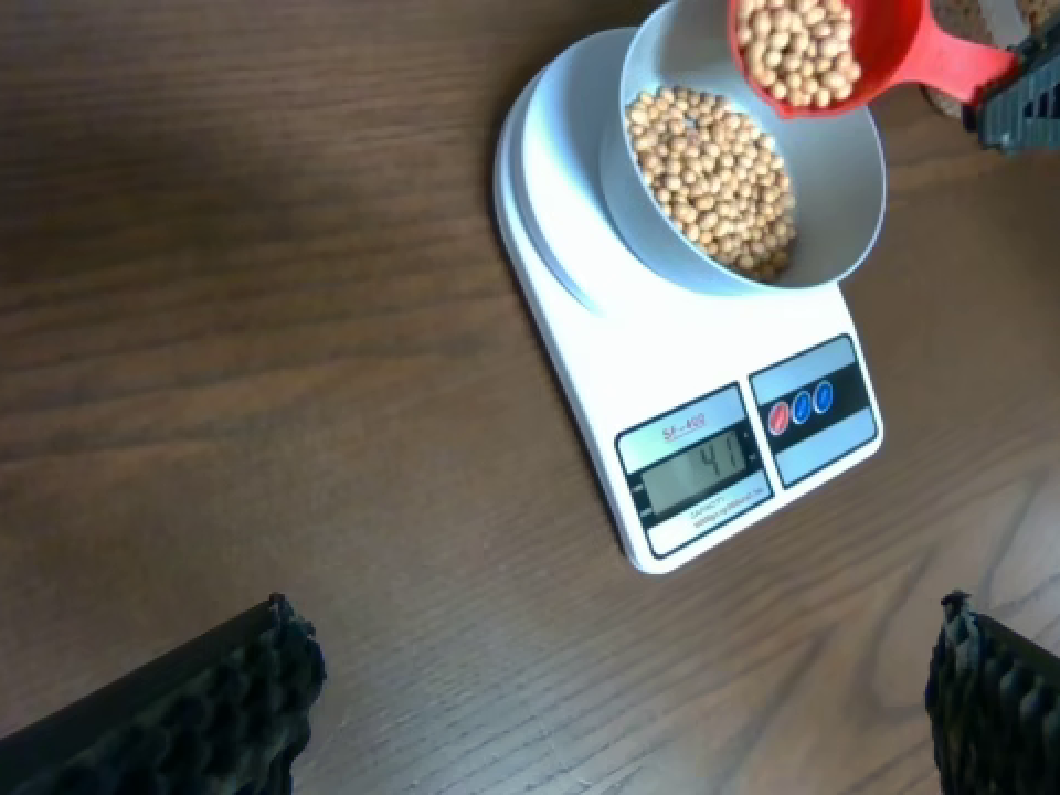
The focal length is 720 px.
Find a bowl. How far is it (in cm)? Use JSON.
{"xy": [681, 54], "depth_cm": 29.4}
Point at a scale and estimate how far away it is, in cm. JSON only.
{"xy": [721, 396], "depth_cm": 31.7}
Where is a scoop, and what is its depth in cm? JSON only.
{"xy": [906, 51], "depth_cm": 23.7}
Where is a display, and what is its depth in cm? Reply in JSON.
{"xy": [709, 462], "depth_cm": 31.2}
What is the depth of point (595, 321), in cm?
29.4
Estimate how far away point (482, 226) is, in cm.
30.6
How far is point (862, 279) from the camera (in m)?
0.40
